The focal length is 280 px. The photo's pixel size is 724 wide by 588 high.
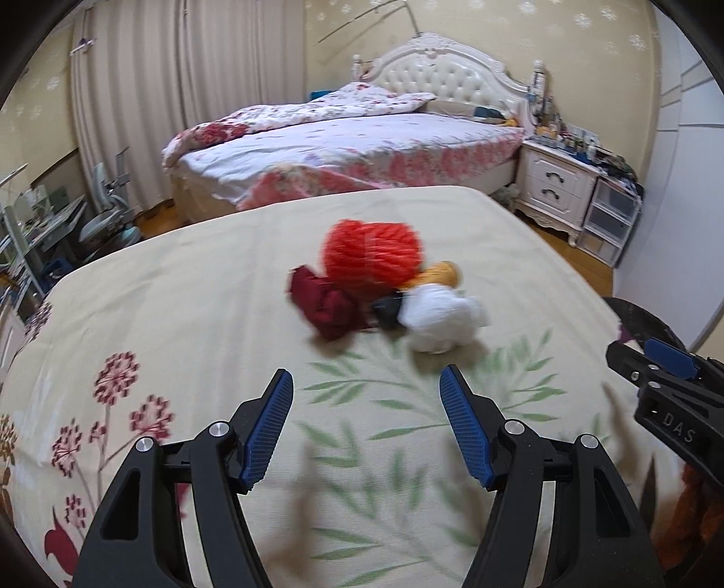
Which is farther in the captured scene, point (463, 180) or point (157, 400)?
point (463, 180)

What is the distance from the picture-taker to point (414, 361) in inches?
6.60

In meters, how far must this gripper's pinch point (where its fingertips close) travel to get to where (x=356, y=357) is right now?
0.04

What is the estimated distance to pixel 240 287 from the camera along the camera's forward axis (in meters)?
0.22

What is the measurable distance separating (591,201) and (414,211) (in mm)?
1699

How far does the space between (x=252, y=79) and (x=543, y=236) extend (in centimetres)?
296.5

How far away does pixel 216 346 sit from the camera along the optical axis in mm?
177

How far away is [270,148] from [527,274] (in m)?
0.70

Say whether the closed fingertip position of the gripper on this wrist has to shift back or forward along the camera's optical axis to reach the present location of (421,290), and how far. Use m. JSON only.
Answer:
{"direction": "forward", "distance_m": 0.035}

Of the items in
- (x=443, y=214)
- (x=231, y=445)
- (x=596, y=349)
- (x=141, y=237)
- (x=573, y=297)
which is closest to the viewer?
(x=231, y=445)

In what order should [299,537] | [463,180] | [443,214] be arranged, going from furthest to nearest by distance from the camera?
1. [463,180]
2. [443,214]
3. [299,537]

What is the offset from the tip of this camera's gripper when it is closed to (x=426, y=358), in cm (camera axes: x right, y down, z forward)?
(3.8, -0.1, 3.8)

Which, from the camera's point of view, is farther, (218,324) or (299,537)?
(218,324)

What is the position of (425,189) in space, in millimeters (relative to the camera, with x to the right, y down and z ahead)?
(85, -163, 365)

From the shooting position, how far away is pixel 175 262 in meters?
0.26

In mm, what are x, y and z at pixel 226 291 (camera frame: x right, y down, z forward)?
(-121, -11, 220)

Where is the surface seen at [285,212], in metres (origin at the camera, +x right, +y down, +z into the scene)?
(-0.101, -0.113, 0.323)

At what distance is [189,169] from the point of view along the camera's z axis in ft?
2.83

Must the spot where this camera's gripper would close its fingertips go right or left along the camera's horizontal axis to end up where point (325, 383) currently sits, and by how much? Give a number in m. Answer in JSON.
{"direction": "left", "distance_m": 0.024}

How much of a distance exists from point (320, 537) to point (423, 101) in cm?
220.9

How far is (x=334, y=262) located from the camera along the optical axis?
0.18 metres

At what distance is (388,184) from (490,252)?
1.709ft

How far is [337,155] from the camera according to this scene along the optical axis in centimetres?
58.9

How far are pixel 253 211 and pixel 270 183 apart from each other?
0.15 metres

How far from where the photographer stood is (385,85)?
2021mm

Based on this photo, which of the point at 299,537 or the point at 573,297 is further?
the point at 573,297

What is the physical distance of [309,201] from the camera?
34.2 cm
